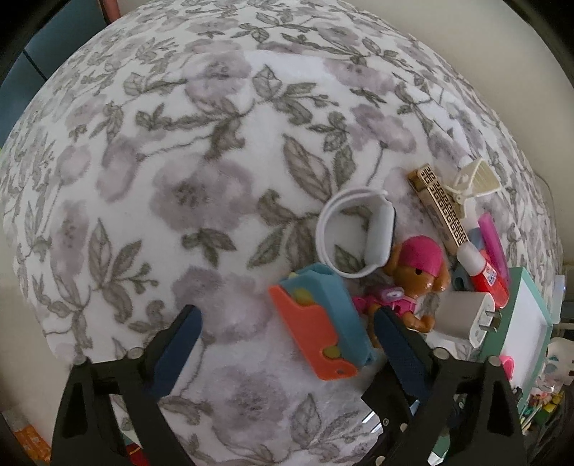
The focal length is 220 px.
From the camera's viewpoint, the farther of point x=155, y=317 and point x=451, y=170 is point x=451, y=170.
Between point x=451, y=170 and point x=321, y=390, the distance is 23 centimeters.
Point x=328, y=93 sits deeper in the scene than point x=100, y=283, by 4 centimeters.
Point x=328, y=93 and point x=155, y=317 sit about 23 centimeters from each other.
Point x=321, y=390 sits 13 centimeters from the camera.
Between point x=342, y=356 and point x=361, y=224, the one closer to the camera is point x=342, y=356.
